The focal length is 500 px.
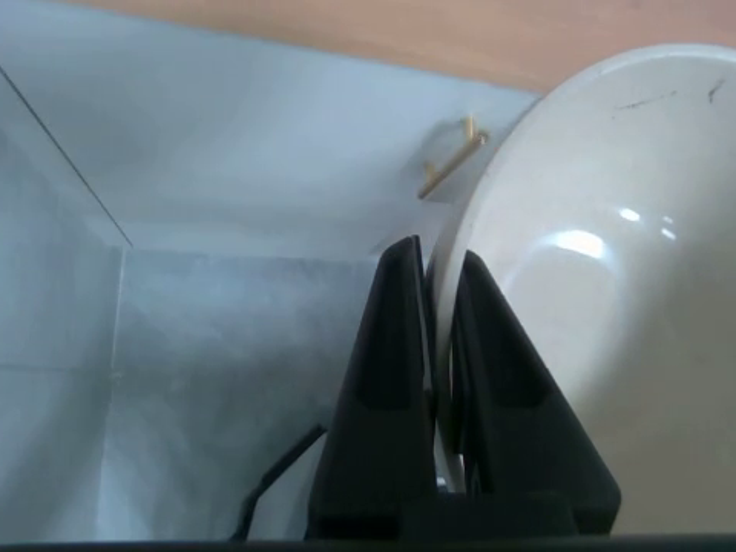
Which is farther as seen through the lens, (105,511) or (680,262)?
(105,511)

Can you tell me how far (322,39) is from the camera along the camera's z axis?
0.291 metres

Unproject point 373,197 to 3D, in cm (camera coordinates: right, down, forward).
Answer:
(0.8, -9.4, 60.2)

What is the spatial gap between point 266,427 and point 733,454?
2.963 ft

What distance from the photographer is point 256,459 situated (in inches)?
37.79

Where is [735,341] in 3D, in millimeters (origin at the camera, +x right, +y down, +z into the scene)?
(125, 22, 162)

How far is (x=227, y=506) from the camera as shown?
94.3 centimetres

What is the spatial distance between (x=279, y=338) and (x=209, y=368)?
0.140m

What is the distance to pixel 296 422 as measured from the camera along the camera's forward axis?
3.218 feet

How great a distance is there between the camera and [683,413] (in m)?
0.164

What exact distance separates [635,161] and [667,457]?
9.8 cm

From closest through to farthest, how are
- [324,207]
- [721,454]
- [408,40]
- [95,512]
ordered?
[721,454]
[408,40]
[324,207]
[95,512]

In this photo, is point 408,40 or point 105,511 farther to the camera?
point 105,511

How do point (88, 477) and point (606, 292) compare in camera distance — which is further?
point (88, 477)

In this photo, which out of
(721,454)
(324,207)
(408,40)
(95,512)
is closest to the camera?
(721,454)

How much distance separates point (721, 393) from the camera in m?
0.161

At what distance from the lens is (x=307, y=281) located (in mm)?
998

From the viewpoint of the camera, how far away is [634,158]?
0.493 feet

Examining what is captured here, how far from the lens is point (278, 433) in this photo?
3.185 feet

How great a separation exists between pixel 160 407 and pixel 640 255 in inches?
36.27

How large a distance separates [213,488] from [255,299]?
35.9 centimetres

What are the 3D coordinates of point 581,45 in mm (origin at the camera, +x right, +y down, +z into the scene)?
(147, -158, 336)

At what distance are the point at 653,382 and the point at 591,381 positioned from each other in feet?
0.075
